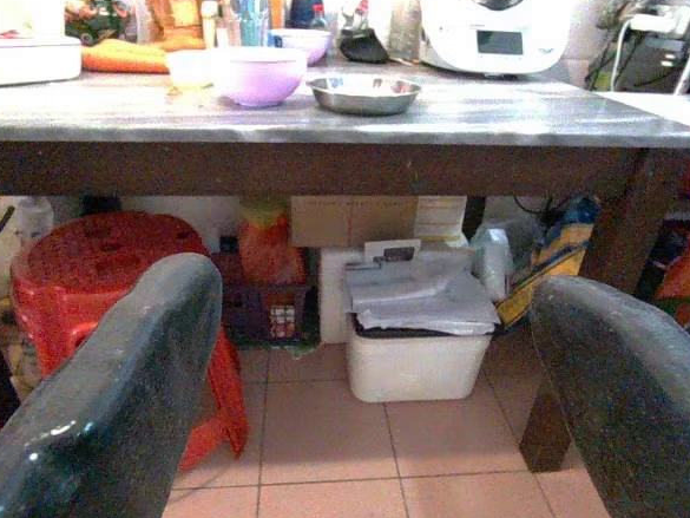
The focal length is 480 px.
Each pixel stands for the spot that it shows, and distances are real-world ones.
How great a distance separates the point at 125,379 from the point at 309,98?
66.9 cm

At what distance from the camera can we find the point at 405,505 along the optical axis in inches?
35.90

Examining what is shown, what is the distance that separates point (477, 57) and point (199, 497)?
0.985m

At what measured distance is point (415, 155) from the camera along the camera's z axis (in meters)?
0.583

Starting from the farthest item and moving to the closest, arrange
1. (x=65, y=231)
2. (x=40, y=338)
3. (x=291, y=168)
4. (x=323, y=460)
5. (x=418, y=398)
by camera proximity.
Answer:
1. (x=418, y=398)
2. (x=323, y=460)
3. (x=65, y=231)
4. (x=40, y=338)
5. (x=291, y=168)

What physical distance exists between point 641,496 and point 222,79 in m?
0.619

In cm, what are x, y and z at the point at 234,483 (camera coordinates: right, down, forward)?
(-21.7, 44.0, 94.3)

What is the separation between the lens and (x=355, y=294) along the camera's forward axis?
1.036 meters

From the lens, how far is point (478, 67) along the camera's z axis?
0.893 metres

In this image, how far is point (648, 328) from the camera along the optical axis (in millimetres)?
73

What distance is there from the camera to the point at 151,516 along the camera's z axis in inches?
2.83

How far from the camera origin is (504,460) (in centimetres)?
99.7

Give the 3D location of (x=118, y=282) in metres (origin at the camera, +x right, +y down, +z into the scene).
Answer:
(-0.336, 0.035, 0.714)

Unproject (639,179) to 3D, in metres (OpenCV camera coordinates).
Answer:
(0.397, -0.106, 0.639)

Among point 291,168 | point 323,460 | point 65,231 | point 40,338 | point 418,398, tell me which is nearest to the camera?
point 291,168

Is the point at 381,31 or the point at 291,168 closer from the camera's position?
the point at 291,168

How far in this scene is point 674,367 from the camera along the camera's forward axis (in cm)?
6.5

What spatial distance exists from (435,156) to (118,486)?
566mm

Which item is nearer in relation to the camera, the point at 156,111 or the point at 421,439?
the point at 156,111

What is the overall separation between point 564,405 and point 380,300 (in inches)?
36.65

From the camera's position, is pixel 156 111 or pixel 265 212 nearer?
pixel 156 111

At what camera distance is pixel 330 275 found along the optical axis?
3.831ft

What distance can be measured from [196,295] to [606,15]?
1.273 m
